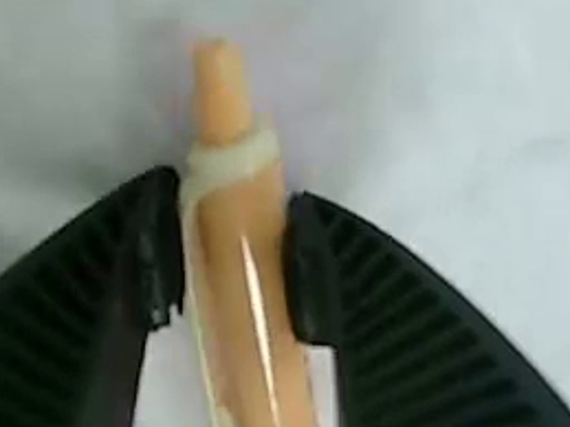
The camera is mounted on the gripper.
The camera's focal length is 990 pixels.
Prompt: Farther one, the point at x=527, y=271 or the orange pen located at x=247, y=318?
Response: The point at x=527, y=271.

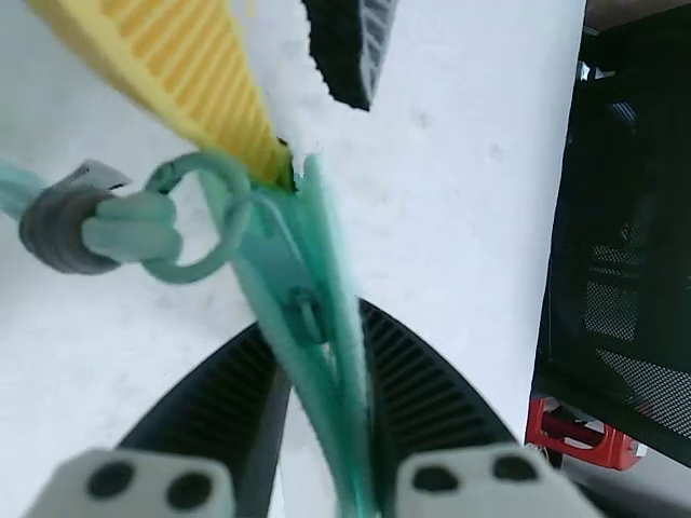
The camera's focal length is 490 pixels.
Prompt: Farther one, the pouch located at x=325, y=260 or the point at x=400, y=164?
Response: The point at x=400, y=164.

